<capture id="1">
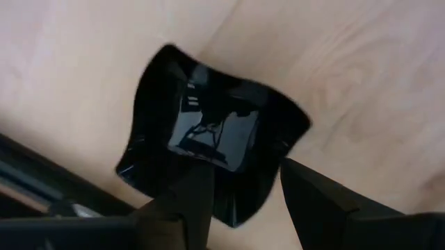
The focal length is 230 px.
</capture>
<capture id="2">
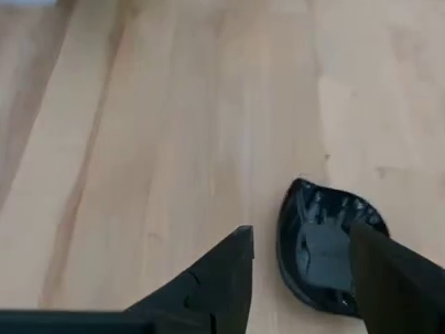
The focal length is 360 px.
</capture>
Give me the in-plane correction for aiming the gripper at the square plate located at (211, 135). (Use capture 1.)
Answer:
Left 1.8 centimetres and up 0.5 centimetres
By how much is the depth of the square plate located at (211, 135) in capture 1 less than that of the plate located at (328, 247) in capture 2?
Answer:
10.2 centimetres
